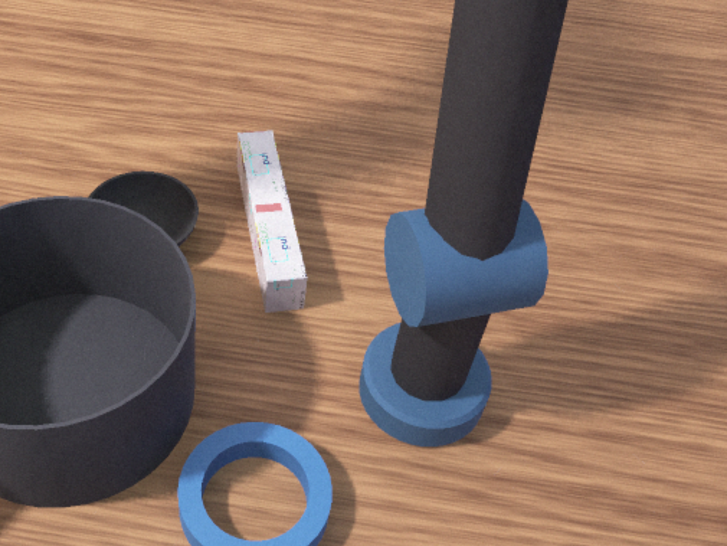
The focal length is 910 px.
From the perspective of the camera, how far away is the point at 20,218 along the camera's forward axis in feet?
2.186

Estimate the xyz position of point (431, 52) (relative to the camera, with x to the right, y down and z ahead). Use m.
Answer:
(0.075, -0.246, 1.024)

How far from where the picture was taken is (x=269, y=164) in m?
0.817

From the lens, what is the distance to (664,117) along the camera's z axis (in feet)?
3.265

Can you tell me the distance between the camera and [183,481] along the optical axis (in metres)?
0.630

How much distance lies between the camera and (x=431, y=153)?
0.916m

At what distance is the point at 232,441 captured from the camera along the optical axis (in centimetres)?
65.5

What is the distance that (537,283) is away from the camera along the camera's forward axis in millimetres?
588

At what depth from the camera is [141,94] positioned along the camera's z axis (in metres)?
0.924

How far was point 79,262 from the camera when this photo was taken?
0.718 m

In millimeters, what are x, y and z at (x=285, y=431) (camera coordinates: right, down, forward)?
(-57, 117, 666)

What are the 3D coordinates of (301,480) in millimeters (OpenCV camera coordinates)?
(-45, 152, 662)
